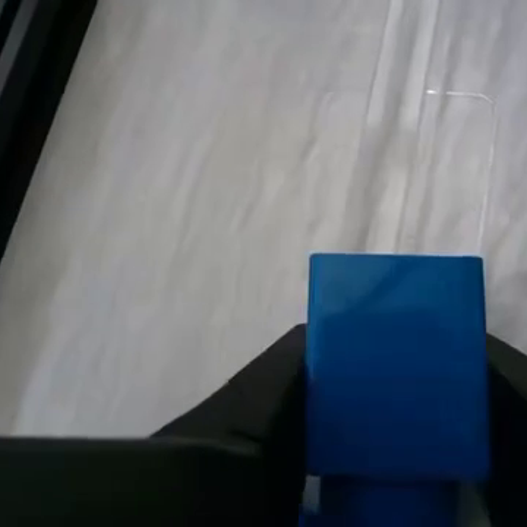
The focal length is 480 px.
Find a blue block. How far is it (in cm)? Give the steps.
Pixel: (395, 346)
Endpoints: (397, 256), (397, 480)
Span in the image = 480 - 256 = 224 px
Physical span ~ 3.8 cm
Distance from the camera = focal length * physical span / span in the image = 480 * 3.8 / 224 = 8.1 cm
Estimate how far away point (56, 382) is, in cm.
13.0
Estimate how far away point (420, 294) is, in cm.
8.5
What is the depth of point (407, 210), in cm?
12.0
